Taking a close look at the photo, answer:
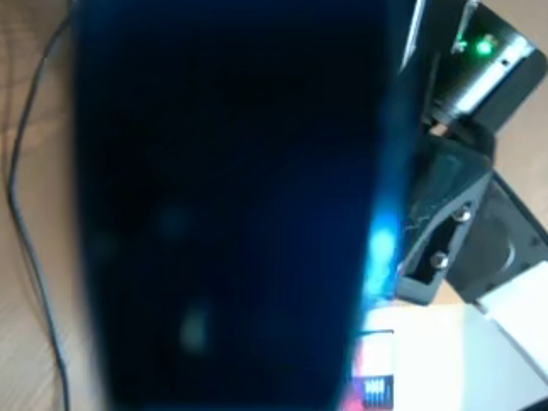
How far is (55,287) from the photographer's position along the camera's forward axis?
0.402 meters

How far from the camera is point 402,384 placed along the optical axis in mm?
3089

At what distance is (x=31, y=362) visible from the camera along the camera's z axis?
35.7 centimetres

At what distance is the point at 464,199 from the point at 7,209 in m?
0.276

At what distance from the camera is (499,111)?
0.302 meters

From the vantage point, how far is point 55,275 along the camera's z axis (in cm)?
40.4

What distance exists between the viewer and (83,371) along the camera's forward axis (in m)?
0.439

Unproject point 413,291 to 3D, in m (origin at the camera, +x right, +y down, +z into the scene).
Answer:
(0.054, 0.034, 0.225)

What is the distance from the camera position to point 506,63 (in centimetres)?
29.0

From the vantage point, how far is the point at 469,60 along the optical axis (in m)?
0.283

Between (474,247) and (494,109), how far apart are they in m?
0.079

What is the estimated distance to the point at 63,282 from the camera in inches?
16.38

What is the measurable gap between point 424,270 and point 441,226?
1.9 cm

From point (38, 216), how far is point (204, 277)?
36.9 centimetres

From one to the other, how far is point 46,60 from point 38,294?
0.602 ft

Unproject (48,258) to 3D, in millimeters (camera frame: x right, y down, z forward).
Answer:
(-168, 40, 394)

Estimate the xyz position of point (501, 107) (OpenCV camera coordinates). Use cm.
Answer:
(11.7, -5.1, 30.1)

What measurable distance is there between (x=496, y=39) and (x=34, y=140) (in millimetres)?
304
